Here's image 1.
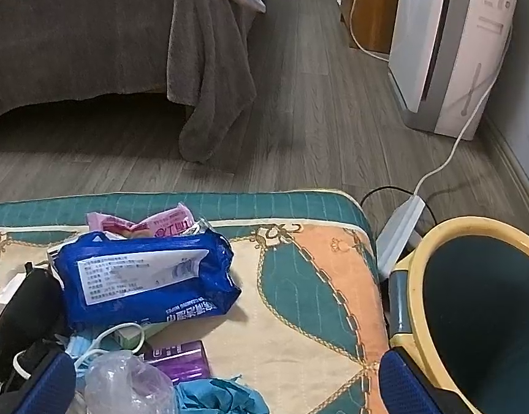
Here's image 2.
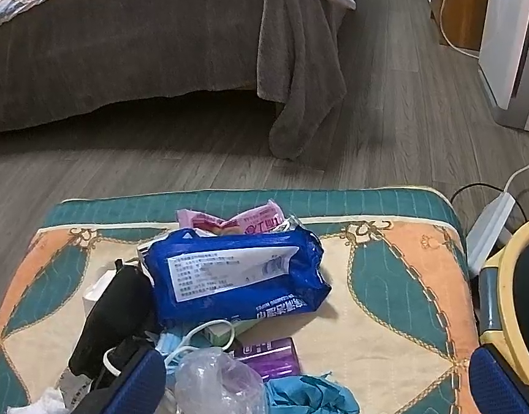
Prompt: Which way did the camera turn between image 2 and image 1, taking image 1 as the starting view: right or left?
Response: Left

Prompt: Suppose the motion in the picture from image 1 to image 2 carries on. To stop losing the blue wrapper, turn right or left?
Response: Right

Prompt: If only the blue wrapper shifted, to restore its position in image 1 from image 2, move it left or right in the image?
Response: Left

